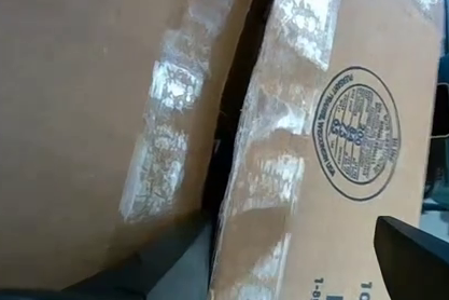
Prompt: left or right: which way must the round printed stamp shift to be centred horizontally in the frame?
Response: left

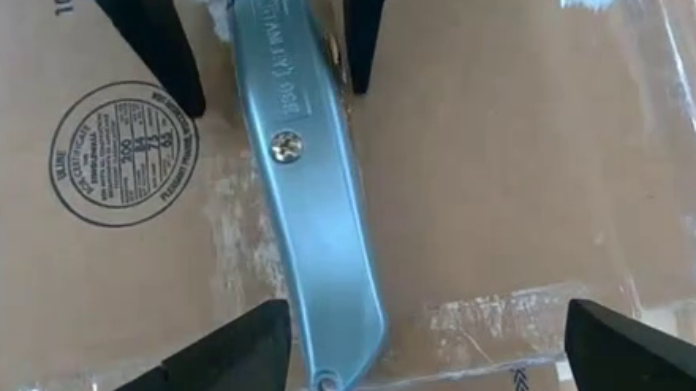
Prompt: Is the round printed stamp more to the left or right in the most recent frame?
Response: left

